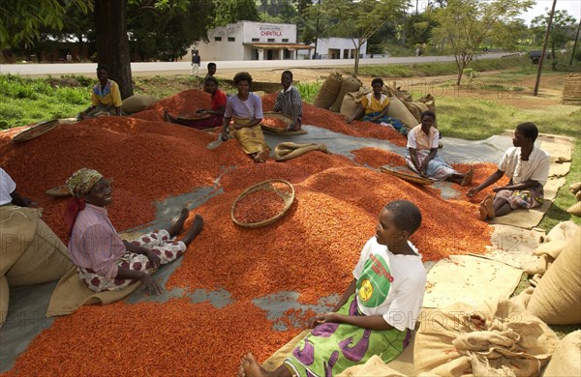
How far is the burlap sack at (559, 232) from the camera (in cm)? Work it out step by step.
Endpoints: (545, 241), (571, 220)
Real span ≈ 23.4 cm
Span in the image = √((571 - 545)² + (241 - 220)²) = 33 px
Focal length ≈ 410 px
Depth = focal length × real span / span in the image = 410 × 23.4 / 33 = 290.7 cm
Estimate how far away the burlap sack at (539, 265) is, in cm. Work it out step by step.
Endpoints: (546, 254), (529, 276)
Real span ≈ 17.7 cm
Span in the image = √((546 - 529)² + (276 - 254)²) = 28 px
Depth = focal length × real span / span in the image = 410 × 17.7 / 28 = 259.2 cm
